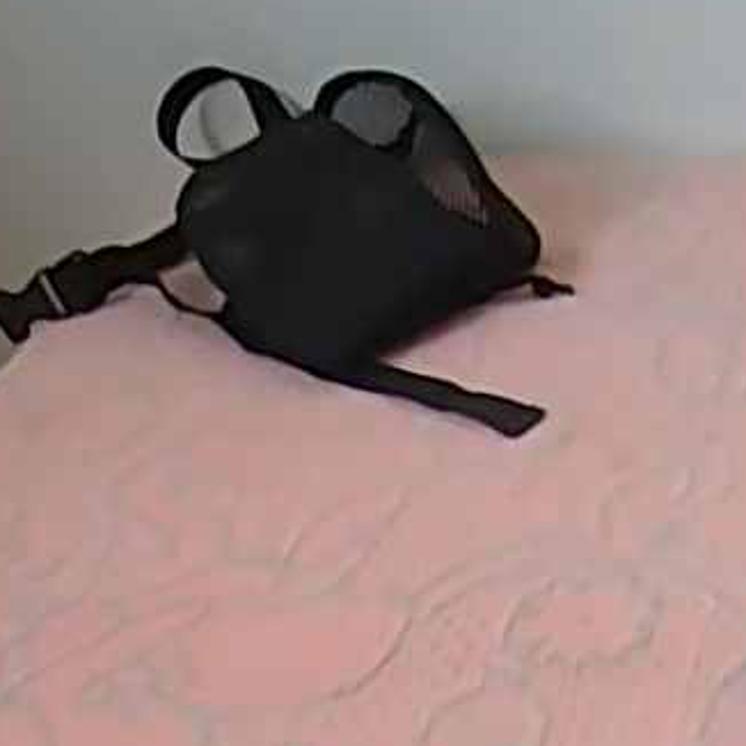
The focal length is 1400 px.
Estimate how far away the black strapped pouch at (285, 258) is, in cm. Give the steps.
Opposite edges: (0, 305), (544, 414)
Physical size ~ 31.6 cm
Size in pixels = sqrt((544 - 0)**2 + (414 - 305)**2) = 555 px
Distance from the camera = focal length * physical size / size in pixels = 1400 * 31.6 / 555 = 79.7 cm
